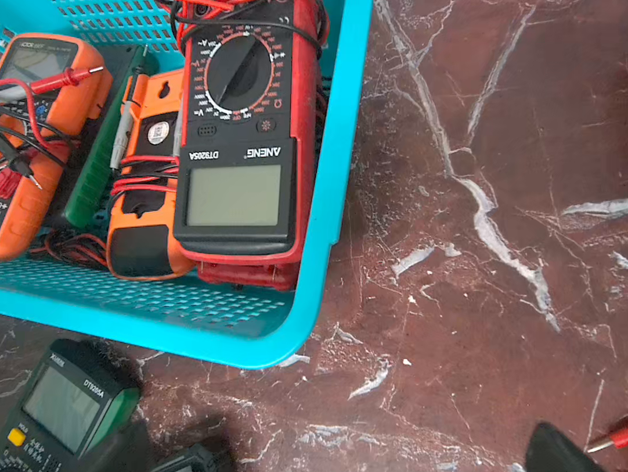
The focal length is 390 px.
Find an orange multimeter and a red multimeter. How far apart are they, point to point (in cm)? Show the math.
Orange multimeter: at (145, 249), depth ≈ 29.1 cm
Red multimeter: at (253, 22), depth ≈ 23.3 cm
Offset across the image ≈ 15.9 cm
Depth offset = 29.1 − 23.3 = 5.8 cm
Total distance = √(offset across the image² + depth offset²) = √(15.9² + 5.8²) = 16.9 cm
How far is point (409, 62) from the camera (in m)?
0.33
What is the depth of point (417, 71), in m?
0.32
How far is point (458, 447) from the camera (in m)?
0.25
